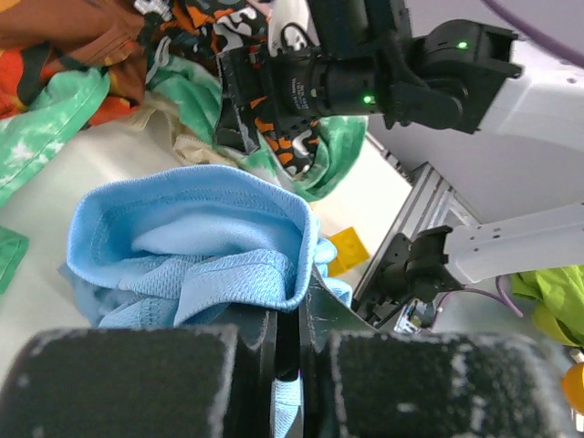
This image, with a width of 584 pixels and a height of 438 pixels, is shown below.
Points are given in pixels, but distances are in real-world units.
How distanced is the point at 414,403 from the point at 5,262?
1.495 feet

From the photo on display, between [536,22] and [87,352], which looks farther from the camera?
[536,22]

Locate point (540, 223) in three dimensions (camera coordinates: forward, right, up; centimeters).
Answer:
(38.2, 26.5, -0.1)

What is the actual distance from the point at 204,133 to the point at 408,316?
1.379 ft

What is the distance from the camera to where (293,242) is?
120 millimetres

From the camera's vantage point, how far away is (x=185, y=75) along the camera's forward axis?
47.1cm

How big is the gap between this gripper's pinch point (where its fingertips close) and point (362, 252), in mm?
396

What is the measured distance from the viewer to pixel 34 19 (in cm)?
36.3

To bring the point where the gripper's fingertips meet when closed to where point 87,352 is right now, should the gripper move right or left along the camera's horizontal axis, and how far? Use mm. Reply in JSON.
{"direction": "left", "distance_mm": 18}

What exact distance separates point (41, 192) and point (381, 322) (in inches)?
19.16

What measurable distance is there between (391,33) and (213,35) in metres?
0.241

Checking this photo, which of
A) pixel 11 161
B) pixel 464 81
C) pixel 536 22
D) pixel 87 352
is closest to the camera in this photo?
pixel 87 352

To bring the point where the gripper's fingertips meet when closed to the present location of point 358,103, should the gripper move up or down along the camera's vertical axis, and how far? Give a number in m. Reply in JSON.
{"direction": "up", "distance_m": 0.124}

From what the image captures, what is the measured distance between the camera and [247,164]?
0.478m

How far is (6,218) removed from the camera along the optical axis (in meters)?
0.384

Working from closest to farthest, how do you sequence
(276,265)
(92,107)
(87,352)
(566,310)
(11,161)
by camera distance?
(87,352) → (276,265) → (11,161) → (92,107) → (566,310)

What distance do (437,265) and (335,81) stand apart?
0.271m

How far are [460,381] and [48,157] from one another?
401 mm

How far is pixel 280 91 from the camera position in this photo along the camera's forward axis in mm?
360

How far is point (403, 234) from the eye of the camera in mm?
651

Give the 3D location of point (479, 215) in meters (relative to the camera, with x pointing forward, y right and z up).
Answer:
(0.778, 0.405, 0.013)

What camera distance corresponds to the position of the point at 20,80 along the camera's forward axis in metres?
0.372

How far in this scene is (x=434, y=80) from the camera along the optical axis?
271 millimetres

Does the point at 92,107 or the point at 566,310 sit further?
the point at 566,310

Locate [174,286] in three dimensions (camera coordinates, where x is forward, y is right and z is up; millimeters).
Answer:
(123, -42, -22)

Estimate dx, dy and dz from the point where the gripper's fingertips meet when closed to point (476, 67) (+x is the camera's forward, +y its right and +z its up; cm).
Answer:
(10.6, 13.3, 12.9)

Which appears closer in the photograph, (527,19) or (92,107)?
(92,107)
